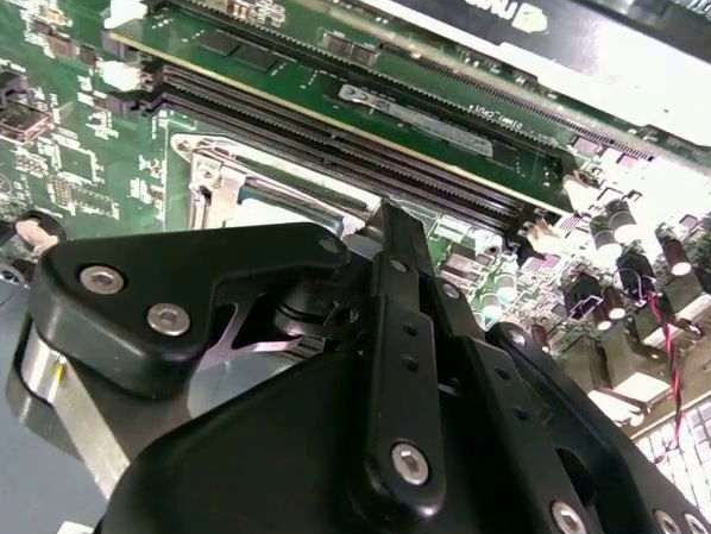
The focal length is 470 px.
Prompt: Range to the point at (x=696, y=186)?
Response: 0.152 m

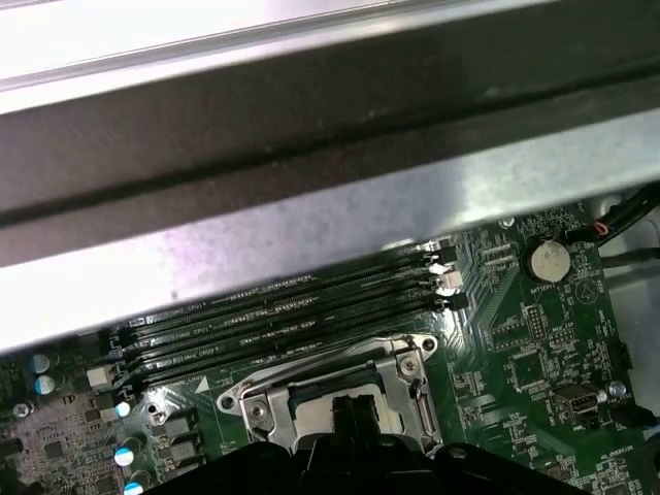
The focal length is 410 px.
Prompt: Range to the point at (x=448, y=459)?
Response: 0.100 m

